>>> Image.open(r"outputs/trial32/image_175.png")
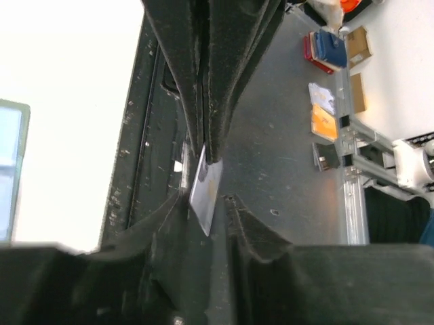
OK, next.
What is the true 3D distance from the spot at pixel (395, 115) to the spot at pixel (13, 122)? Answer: Best guess: 251.0 centimeters.
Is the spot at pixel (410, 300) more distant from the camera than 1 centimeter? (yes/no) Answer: yes
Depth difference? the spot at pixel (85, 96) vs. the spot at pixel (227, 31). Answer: Around 25.2 centimeters deeper.
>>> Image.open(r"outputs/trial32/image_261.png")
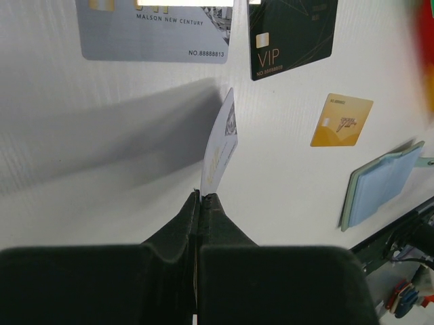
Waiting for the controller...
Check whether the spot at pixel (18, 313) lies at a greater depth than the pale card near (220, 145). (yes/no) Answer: no
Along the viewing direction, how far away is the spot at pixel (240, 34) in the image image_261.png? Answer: Roughly 17.0 centimeters.
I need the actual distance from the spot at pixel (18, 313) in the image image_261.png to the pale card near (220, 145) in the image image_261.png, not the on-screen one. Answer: The distance is about 13.6 centimeters.
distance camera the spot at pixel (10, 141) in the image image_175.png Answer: 27.4 centimeters, roughly.
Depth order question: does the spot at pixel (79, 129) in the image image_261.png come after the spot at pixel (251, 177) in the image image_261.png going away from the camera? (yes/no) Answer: no
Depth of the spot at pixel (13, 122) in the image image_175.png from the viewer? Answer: It's about 27.9 centimeters away.
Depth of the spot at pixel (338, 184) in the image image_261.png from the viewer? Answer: That's 33.5 centimeters.
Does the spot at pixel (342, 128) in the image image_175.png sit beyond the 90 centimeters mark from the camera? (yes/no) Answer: no
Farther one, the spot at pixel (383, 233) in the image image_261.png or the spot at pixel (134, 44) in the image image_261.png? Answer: That's the spot at pixel (383, 233) in the image image_261.png.
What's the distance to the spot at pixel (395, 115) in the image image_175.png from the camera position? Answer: Around 213.2 centimeters.
